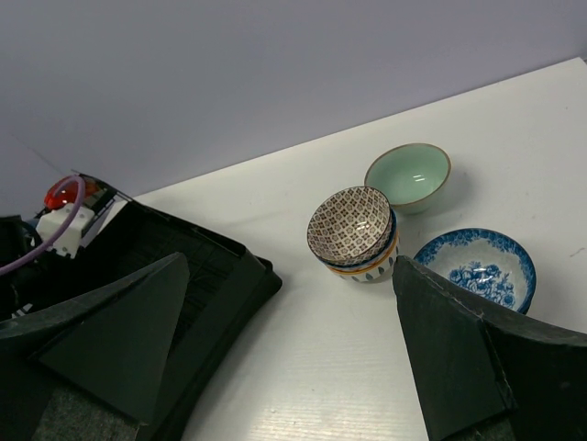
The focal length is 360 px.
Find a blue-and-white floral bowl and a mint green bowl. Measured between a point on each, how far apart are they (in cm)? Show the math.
Blue-and-white floral bowl: at (486, 262), depth ≈ 39.3 cm
Mint green bowl: at (410, 174), depth ≈ 54.2 cm
Gap in the image plane ≈ 12.1 cm
Depth gap = 54.2 − 39.3 = 14.9 cm
Distance = √(gap in the image plane² + depth gap²) = √(12.1² + 14.9²) = 19.2 cm
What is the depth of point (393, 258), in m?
0.463
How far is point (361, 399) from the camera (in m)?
0.409
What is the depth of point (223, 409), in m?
0.478
